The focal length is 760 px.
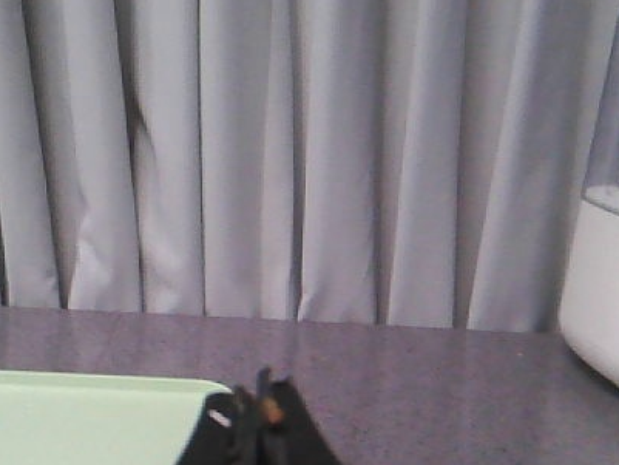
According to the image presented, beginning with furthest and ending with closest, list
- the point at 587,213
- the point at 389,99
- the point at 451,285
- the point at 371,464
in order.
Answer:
the point at 451,285 > the point at 389,99 > the point at 587,213 > the point at 371,464

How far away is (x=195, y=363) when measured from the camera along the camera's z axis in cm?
70.0

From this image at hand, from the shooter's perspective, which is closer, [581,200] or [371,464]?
[371,464]

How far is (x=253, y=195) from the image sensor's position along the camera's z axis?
2.671ft

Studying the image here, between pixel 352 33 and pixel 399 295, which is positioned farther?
pixel 399 295

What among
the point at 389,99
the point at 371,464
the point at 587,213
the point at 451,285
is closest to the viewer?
the point at 371,464

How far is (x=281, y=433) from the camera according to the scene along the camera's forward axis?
0.096 m

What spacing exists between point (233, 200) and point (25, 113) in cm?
23.4

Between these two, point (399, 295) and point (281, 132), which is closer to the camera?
point (281, 132)

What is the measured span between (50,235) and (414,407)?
1.398ft

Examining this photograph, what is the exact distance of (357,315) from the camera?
0.848 meters

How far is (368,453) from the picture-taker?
0.569m

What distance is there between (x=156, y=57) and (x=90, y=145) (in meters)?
0.115

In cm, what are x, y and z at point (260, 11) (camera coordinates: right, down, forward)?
(-4.9, -22.0, 75.9)

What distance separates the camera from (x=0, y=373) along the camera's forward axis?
24.18 inches

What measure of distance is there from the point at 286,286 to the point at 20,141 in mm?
321

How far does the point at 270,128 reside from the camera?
0.793 metres

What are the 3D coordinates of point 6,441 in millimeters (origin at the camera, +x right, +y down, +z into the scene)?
(-214, 148, 524)

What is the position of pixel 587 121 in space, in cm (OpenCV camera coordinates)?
(28.0, -11.2, 80.7)

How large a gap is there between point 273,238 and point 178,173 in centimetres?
12.5

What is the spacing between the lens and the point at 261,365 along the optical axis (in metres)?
0.714

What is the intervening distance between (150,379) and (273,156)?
0.282 meters

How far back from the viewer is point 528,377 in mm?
741
